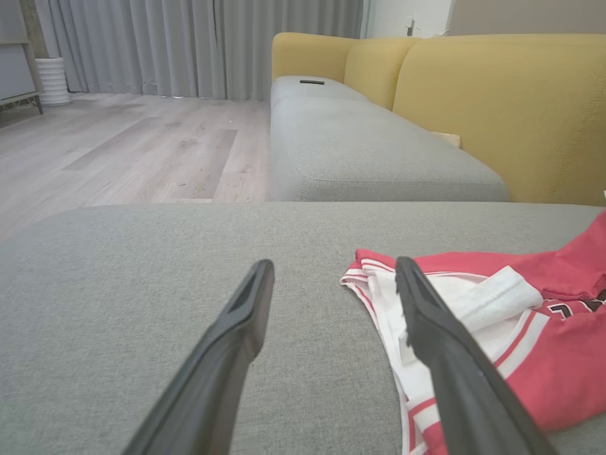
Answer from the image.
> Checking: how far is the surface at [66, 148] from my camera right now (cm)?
178.5 cm.
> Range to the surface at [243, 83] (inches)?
138.8 in.
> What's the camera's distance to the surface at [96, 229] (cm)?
37.8 cm.
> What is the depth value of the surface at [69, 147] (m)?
1.809 m.
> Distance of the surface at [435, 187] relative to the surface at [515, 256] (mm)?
416 mm.
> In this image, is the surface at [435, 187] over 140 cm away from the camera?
No.
